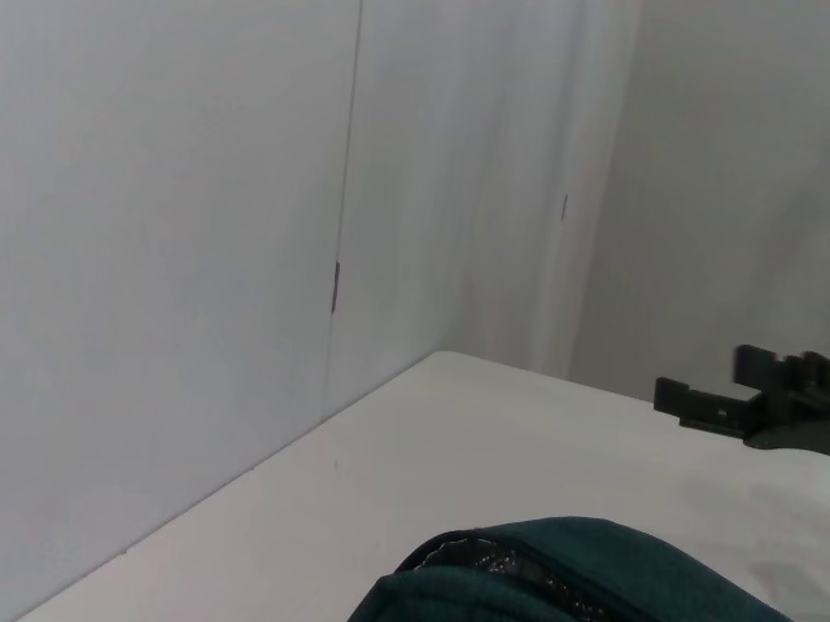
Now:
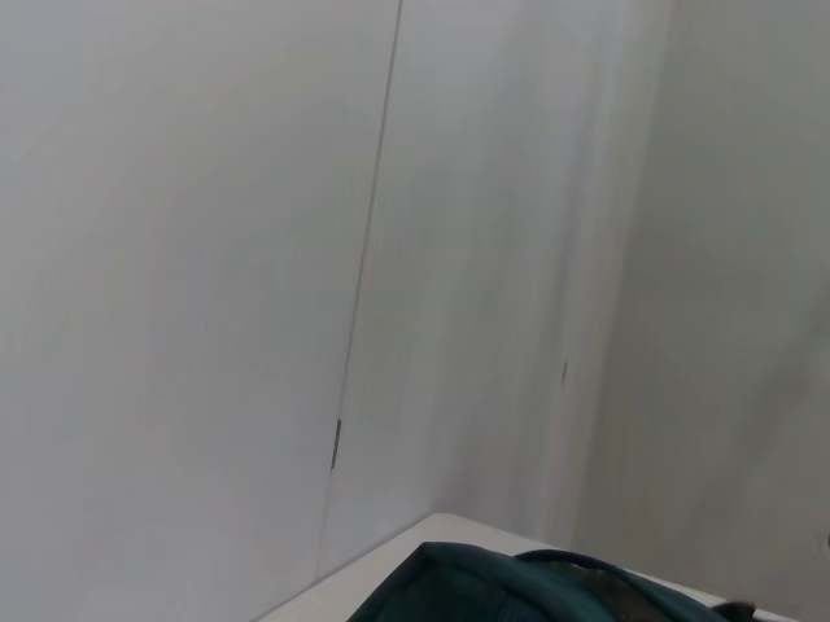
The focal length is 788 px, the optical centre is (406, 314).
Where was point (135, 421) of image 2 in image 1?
[122, 269]
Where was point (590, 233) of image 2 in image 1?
[594, 55]
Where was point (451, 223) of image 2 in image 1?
[447, 45]
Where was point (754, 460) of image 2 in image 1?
[752, 287]
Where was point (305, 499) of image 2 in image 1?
[307, 343]
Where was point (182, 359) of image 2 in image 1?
[165, 202]
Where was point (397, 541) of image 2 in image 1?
[400, 379]
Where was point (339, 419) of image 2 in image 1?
[336, 261]
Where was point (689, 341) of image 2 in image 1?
[693, 169]
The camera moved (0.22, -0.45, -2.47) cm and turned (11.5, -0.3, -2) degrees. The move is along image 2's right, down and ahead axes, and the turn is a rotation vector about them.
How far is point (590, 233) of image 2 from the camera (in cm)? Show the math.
Match in image 1: (594, 55)
Lens distortion: small
With the camera's turn undone = (594, 55) rotated by (-11.5, 0.3, 2) degrees = (596, 228)
Disparity in x = 596 - 590 = 6 px, too small to triangulate
Estimated depth ≈ 131.4 cm
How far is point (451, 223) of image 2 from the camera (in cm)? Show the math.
Match in image 1: (447, 45)
Lens distortion: small
With the camera's turn undone = (447, 45) rotated by (-11.5, 0.3, 2) degrees = (455, 214)
Disparity in y = 214 - 223 = -9 px, too small to triangulate
Estimated depth ≈ 78.5 cm
